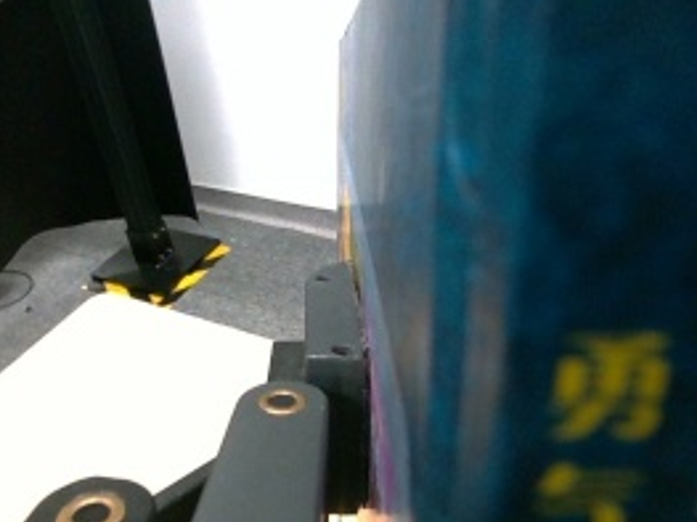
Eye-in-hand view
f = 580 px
Is the spot at column 62, row 70 nearer the camera than the spot at column 56, row 242 is?
a. Yes
b. No
a
Of the spot at column 271, row 507 and the spot at column 88, row 200, which one is farther from the camera?
a. the spot at column 271, row 507
b. the spot at column 88, row 200
b
Work out how far the spot at column 120, row 155 is from the camera's viewpoint.
a. 156 centimetres
b. 94 centimetres
c. 260 centimetres
d. 433 centimetres
a
How far is the spot at column 43, row 144 from where the picture was taken?
a. 161 centimetres
b. 306 centimetres
a
I want to know how far the spot at column 54, row 459 is from the camera.
a. 51 centimetres
b. 28 centimetres
a
Distance between the spot at column 62, row 70 and the spot at column 271, row 507 please
a. 124 centimetres
b. 177 centimetres
b
